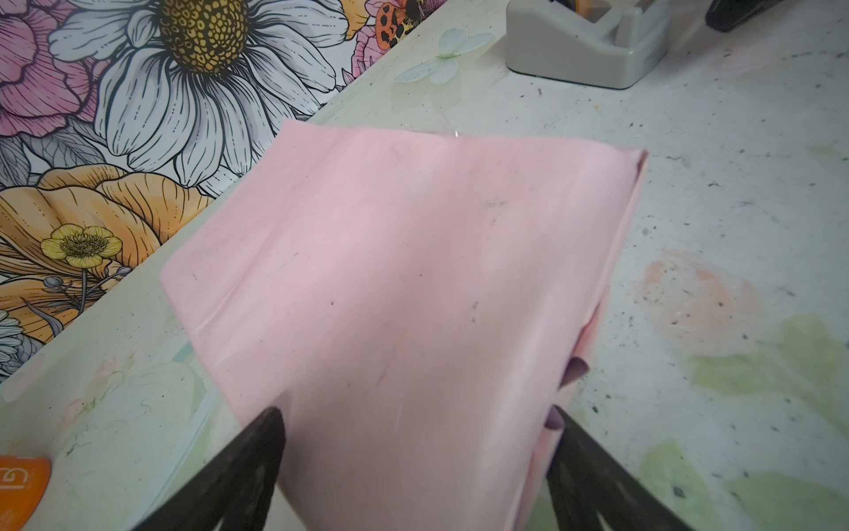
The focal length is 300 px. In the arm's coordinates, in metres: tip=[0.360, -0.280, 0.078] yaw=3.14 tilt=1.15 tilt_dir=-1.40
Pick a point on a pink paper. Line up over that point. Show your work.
Pink paper: at (384, 290)
Where the gripper would land: (411, 428)
Gap right in the image ≈ -0.005 m
Gap up in the image ≈ 0.041 m
Image right, in the arm's axes = (cos(yaw), sin(yaw)) = (cos(3.14), sin(3.14)) = (-1.000, 0.002)
Image up, in the arm's axes = (-sin(yaw), cos(yaw)) = (-0.002, -1.000)
Move = gap right · image right + gap up · image up = -0.005 · (-1.000, 0.002) + 0.041 · (-0.002, -1.000) = (0.005, -0.041) m
Goal = tip + move = (0.360, -0.280) + (0.005, -0.041) = (0.365, -0.321) m
Length of the move = √(0.005² + (-0.041)²) = 0.041 m
Lined up to begin with (within 0.02 m)? 0.041 ≥ 0.02, so no
